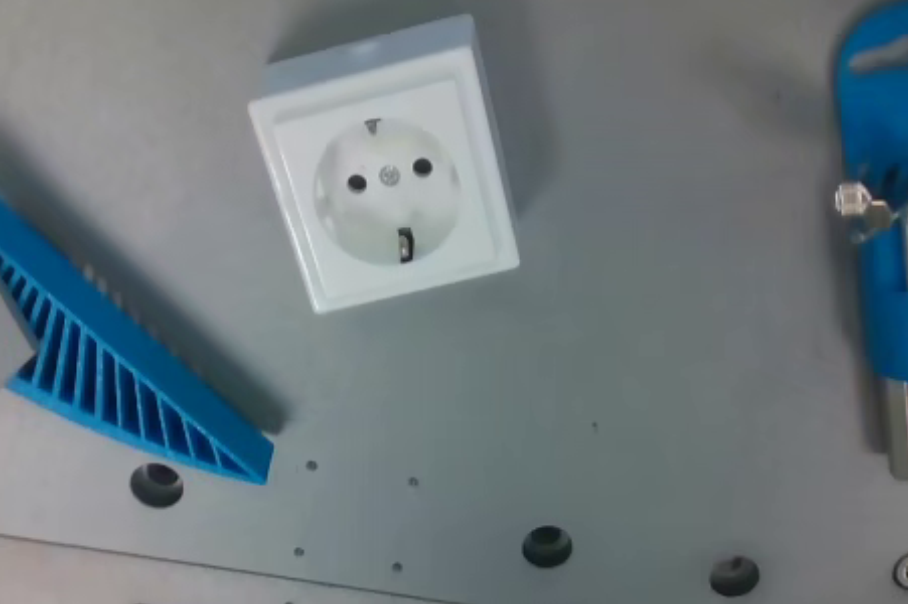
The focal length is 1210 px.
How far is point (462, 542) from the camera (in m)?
0.435
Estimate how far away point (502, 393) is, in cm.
40.7
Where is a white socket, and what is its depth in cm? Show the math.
Pixel: (377, 129)
Opposite edges: (356, 45), (415, 290)
Apparent size = sqrt((415 - 356)^2 + (290 - 45)^2) = 252 px
Actual size: about 6.7 cm
Depth = focal length * actual size / apparent size = 1210 * 6.7 / 252 = 32.2 cm
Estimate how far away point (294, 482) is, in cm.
42.1
